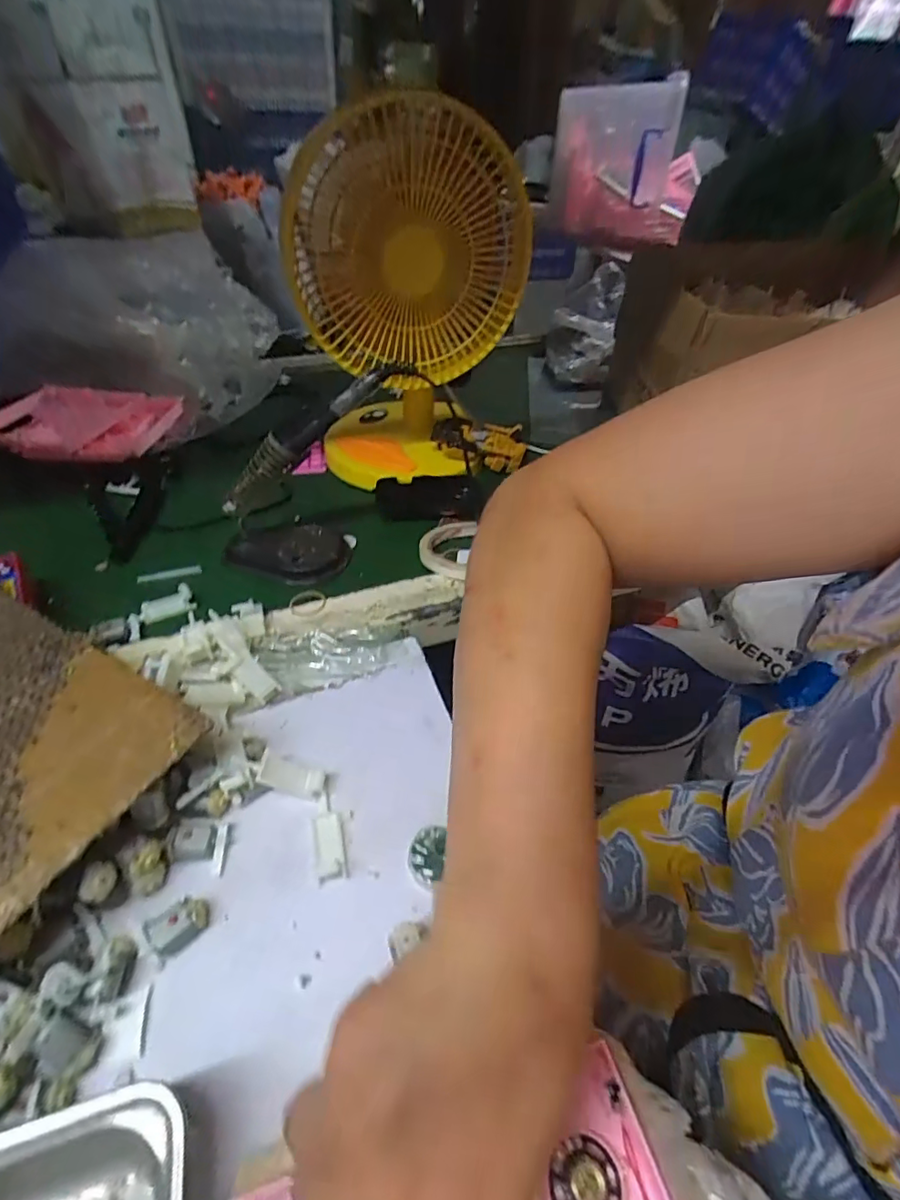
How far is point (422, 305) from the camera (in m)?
0.475
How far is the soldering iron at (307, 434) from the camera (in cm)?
44.4
